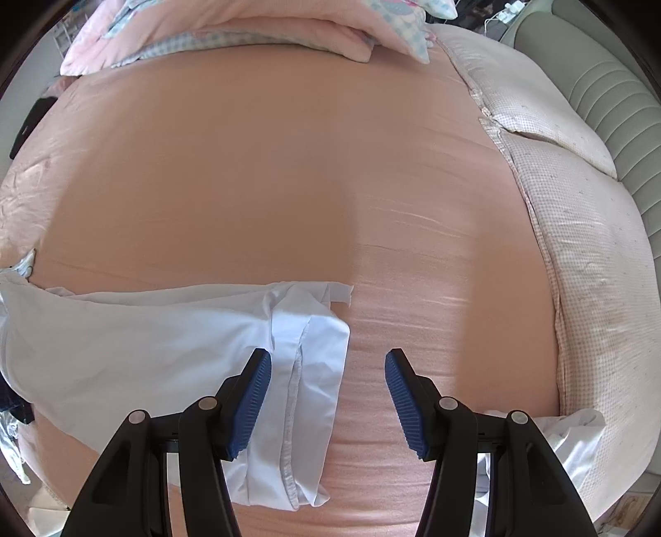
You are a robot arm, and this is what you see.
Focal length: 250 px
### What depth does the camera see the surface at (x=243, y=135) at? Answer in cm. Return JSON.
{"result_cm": 23.9}

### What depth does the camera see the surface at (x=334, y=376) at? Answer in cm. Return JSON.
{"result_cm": 17.1}

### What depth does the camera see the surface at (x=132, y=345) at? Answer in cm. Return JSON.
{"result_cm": 16.2}

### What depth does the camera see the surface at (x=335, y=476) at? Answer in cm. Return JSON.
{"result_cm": 15.7}

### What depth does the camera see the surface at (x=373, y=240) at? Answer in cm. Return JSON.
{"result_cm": 21.3}

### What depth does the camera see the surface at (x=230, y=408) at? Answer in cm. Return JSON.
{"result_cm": 7.0}

